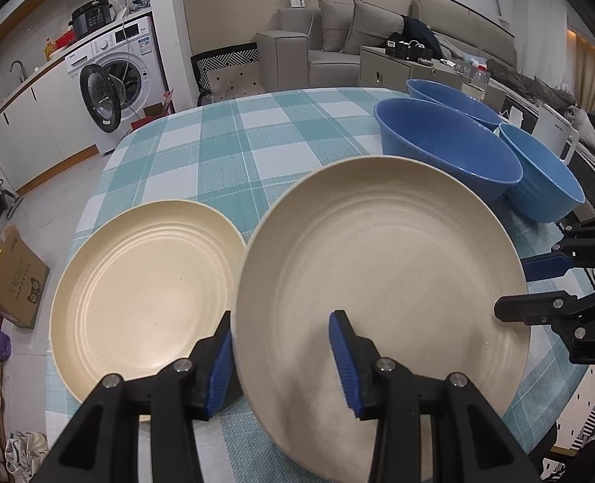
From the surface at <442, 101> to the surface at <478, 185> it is 0.311m.
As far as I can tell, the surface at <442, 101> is 0.348m from the camera.
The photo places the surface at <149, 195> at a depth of 0.272m.
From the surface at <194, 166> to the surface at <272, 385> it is 0.289m.
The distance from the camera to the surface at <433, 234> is 0.159m.
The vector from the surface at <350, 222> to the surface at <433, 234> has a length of 0.064m.
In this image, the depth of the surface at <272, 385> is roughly 0.107m.
